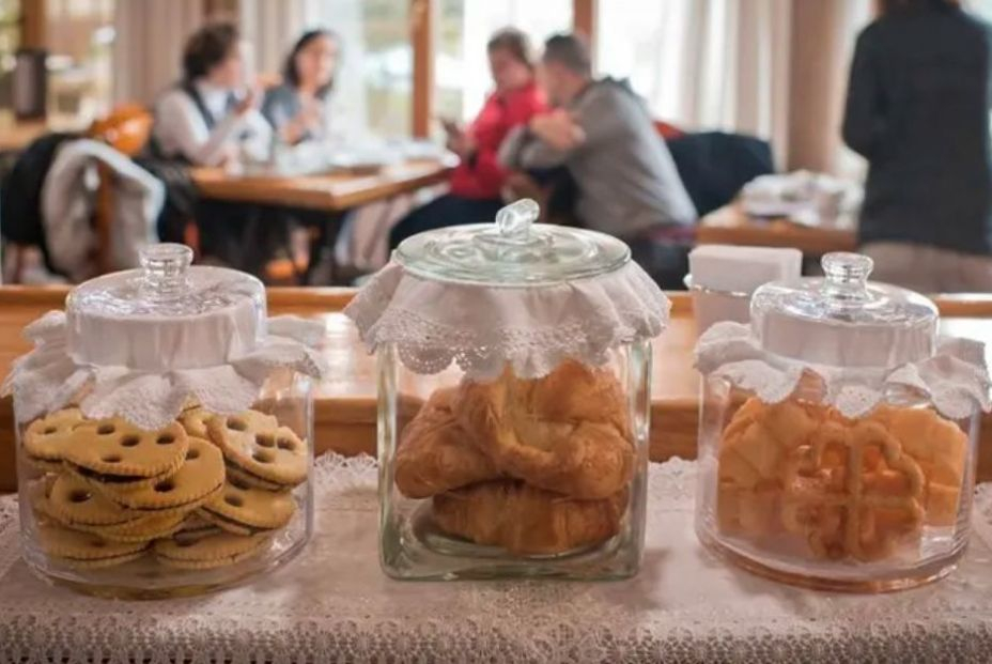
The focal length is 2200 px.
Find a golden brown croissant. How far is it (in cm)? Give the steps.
Location: (527, 516)
Edge pixels: (433, 510), (619, 523)
Size in pixels = √((619 - 433)² + (523 - 510)²) = 186 px
True size ≈ 14.4 cm
Distance from the camera = focal length · true size / size in pixels = 2200 · 14.4 / 186 = 170.3 cm
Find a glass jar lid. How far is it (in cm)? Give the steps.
Location: (511, 252)
Edge pixels: (396, 252), (629, 250)
Size in pixels = √((629 - 396)² + (252 - 250)²) = 233 px
True size ≈ 17.8 cm
Distance from the camera = focal length · true size / size in pixels = 2200 · 17.8 / 233 = 168.1 cm
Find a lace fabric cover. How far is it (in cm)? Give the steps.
Location: (508, 322)
Edge pixels: (347, 315), (665, 319)
Size in pixels = √((665 - 347)² + (319 - 315)²) = 318 px
True size ≈ 23.4 cm
Distance from the camera = focal length · true size / size in pixels = 2200 · 23.4 / 318 = 161.9 cm
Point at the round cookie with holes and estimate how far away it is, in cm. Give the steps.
Location: (125, 450)
Edge pixels: (64, 451), (186, 449)
Size in pixels = √((186 - 64)² + (451 - 449)²) = 122 px
True size ≈ 9.2 cm
Distance from the camera = focal length · true size / size in pixels = 2200 · 9.2 / 122 = 165.9 cm
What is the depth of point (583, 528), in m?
1.712
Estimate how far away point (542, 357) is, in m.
1.604
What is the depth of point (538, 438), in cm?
166.5
